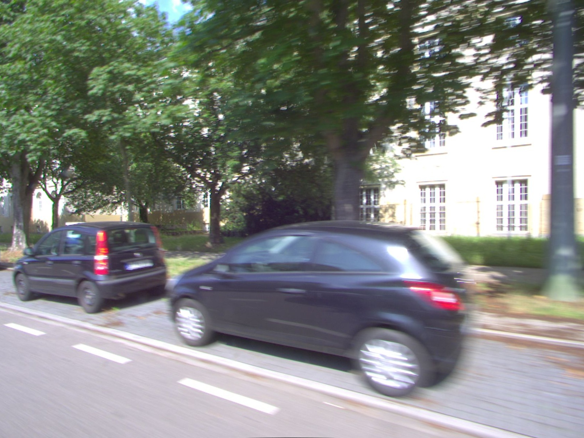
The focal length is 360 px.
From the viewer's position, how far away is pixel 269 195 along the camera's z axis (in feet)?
74.6

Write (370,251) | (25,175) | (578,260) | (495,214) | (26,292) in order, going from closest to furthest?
1. (370,251)
2. (578,260)
3. (26,292)
4. (25,175)
5. (495,214)

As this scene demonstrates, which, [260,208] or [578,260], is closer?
[578,260]

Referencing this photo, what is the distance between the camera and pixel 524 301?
5.84 m

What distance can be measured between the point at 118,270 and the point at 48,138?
5576 mm

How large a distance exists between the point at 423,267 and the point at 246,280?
1.83 m

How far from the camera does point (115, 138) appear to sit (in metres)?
9.47

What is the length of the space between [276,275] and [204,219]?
33.2 metres

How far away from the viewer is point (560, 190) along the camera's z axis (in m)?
5.81

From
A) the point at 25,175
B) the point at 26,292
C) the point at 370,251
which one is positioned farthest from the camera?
the point at 25,175

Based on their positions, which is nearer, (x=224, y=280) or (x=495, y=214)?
(x=224, y=280)

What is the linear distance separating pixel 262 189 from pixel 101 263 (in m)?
16.5

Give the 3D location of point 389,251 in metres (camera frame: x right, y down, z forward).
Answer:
(0.88, 0.28, 3.23)

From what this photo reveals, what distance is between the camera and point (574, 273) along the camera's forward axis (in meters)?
5.73

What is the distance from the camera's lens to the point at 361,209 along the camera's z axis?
8158 mm

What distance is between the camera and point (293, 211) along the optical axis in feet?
75.8

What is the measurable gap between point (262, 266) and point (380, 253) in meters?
1.48

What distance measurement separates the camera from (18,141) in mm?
9028

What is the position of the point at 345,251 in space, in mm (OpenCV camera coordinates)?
(538, 313, 3584)

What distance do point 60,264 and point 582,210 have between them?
8886 millimetres

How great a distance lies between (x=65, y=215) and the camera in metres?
37.8

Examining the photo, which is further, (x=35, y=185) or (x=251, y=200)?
(x=251, y=200)

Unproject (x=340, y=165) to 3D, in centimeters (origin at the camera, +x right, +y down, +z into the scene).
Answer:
(108, -113, 794)
